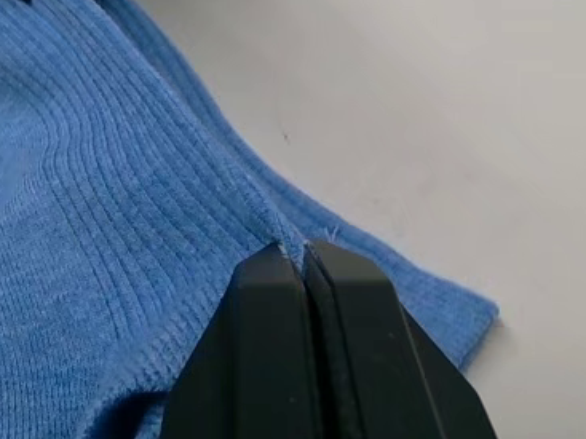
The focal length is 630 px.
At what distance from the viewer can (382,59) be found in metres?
0.175

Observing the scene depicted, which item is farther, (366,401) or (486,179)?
(486,179)

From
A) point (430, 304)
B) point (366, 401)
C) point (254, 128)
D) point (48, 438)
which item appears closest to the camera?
point (366, 401)

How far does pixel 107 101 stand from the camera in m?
0.143

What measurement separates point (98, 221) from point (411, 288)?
6.8cm

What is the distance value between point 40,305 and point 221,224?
0.040 metres

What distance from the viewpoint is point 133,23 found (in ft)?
0.583

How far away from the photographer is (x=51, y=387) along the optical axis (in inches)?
4.47

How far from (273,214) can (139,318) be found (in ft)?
0.113

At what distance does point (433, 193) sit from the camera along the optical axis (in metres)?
0.152

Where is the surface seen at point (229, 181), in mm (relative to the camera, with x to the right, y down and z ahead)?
(-14, -8, 131)

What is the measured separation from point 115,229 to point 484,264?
0.264 feet

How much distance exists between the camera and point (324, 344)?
0.069m

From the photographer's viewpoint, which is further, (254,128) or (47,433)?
(254,128)

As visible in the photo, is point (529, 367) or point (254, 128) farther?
point (254, 128)

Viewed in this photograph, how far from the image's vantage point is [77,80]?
5.88 inches

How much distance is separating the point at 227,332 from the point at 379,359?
0.056 ft

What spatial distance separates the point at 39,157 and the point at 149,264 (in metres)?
0.048

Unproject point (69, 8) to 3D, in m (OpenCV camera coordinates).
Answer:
(-0.057, -0.054, 0.153)

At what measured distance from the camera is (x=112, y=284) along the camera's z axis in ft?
0.394

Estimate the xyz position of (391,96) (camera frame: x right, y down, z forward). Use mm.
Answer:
(26, -33, 168)

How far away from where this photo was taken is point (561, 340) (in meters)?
0.132

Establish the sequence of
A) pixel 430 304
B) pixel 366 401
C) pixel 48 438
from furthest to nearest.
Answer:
pixel 430 304 → pixel 48 438 → pixel 366 401
